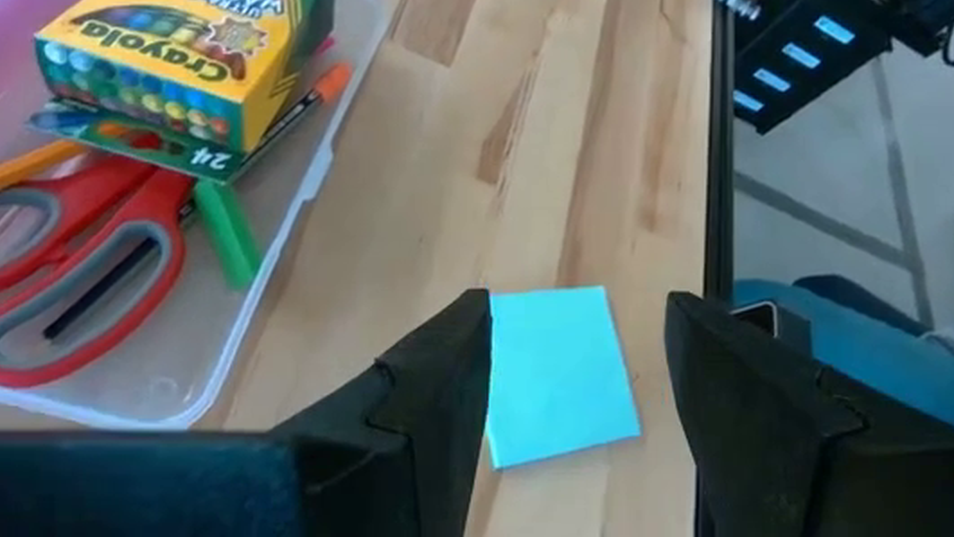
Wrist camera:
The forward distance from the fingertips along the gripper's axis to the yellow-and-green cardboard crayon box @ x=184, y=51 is 123 mm.
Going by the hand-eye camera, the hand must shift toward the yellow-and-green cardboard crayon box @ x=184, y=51 up.
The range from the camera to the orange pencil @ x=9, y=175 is 196 mm.
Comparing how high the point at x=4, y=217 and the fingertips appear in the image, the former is higher.
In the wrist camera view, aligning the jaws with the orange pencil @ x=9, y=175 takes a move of 190 mm left and 2 mm up.
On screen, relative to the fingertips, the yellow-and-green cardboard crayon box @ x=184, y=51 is higher.
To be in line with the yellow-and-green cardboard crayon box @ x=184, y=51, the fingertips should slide 140 mm left.
